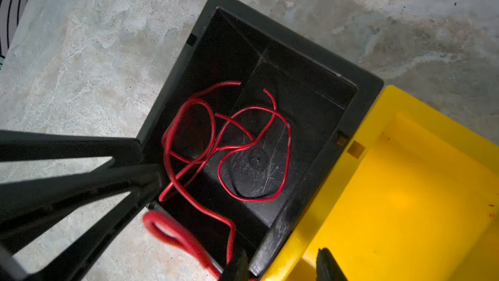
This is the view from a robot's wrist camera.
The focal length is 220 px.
<question>From the viewpoint of the camera, is the black bin at (240, 46) to the right or left of the yellow bin at (450, 231)?</question>
<answer>left</answer>
<question>To drag the yellow bin at (450, 231) across to the black bin at (240, 46), does it go up or down in the image?</question>
<answer>up</answer>
